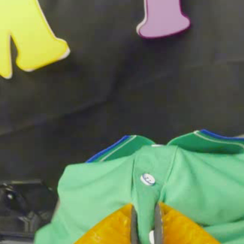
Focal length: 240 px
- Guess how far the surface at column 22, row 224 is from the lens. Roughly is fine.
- approx. 50 cm
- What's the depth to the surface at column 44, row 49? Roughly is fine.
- approx. 59 cm
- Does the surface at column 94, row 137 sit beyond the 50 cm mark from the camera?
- yep
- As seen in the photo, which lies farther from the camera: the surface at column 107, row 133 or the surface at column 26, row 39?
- the surface at column 107, row 133
